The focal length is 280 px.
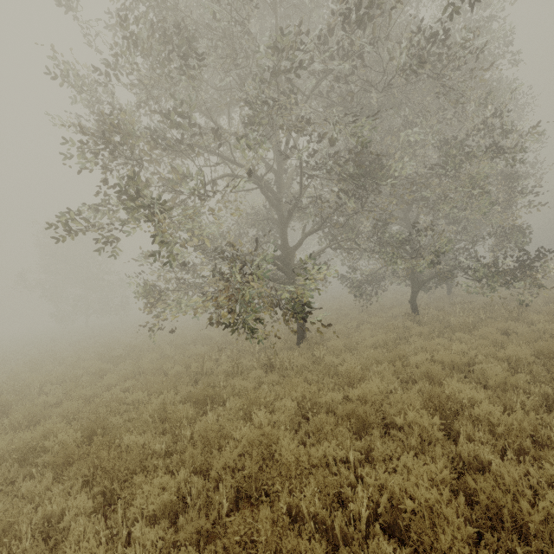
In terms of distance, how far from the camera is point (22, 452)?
516cm

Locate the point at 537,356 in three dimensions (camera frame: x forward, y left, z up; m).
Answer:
(7.00, -6.57, -2.00)

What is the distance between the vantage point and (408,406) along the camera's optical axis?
16.0 feet

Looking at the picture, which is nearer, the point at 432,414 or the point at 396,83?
the point at 432,414

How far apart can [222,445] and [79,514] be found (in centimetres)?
200

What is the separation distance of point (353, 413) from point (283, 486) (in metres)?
1.86

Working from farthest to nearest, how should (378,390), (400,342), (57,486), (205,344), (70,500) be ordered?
(205,344) → (400,342) → (378,390) → (57,486) → (70,500)

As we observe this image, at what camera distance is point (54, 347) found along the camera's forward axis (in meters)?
19.2

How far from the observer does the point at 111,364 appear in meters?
11.7

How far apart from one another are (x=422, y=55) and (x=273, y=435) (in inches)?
321

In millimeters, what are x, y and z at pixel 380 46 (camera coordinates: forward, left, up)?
(10062, -3758, 8380)

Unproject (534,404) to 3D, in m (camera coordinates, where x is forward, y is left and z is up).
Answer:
(4.67, -4.34, -2.15)

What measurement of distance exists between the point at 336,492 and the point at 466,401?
2.78m

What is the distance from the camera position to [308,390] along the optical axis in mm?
6219

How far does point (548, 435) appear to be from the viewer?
394 cm

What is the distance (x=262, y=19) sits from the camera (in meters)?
10.0

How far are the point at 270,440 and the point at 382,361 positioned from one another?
454 centimetres

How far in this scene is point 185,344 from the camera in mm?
14938

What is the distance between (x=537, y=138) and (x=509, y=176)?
2.09m

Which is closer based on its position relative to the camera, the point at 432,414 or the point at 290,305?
the point at 432,414

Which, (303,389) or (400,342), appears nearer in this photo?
(303,389)

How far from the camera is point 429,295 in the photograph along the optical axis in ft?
65.7

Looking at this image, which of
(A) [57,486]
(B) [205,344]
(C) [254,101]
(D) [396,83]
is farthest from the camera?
(B) [205,344]
